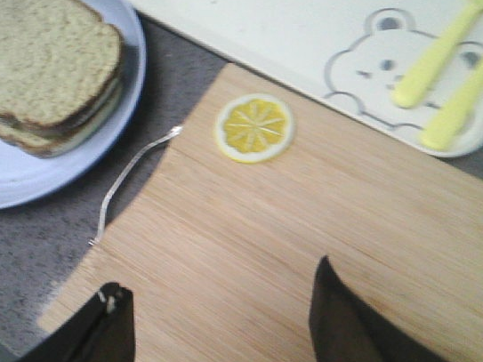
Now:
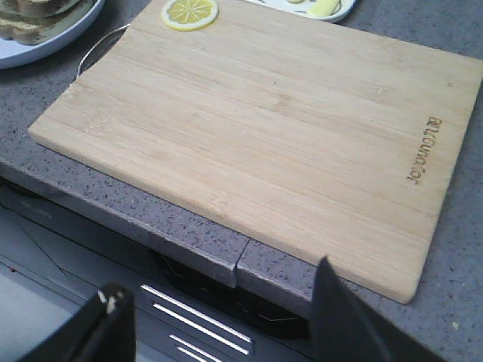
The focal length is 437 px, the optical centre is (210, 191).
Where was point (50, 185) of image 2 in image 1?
out of view
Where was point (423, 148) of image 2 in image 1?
out of view
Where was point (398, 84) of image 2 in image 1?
out of view
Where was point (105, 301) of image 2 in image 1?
on the gripper
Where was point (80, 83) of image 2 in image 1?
[104, 246]
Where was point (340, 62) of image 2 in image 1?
[461, 249]
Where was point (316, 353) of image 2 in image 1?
on the gripper
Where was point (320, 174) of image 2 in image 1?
out of view
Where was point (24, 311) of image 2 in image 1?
hidden
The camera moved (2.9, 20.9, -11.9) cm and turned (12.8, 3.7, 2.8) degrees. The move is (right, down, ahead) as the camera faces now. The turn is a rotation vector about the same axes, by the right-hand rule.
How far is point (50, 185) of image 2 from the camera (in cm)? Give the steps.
In image 1: out of view, so can't triangulate
Estimated depth ≈ 37.0 cm
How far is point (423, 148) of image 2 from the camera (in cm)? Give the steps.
In image 1: out of view, so can't triangulate
Estimated depth ≈ 33.9 cm
